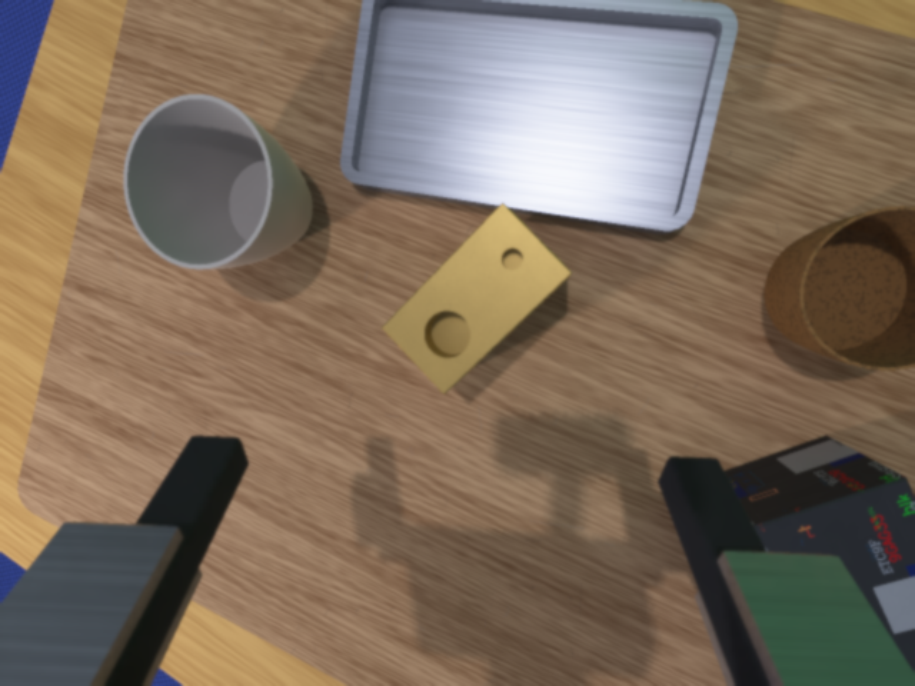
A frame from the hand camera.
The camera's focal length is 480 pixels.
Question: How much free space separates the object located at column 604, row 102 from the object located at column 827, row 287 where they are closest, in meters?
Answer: 0.042 metres

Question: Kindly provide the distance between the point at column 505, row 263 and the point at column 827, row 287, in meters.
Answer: 0.146 metres

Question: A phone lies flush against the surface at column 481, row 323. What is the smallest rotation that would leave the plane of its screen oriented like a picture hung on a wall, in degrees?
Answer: 90 degrees

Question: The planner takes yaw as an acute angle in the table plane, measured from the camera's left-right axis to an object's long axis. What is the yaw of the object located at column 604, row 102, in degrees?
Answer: 10 degrees

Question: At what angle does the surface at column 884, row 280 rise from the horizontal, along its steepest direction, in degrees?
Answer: 0 degrees

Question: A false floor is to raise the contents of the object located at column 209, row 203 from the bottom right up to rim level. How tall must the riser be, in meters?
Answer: 0.052 metres

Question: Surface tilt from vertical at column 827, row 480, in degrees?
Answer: 0 degrees

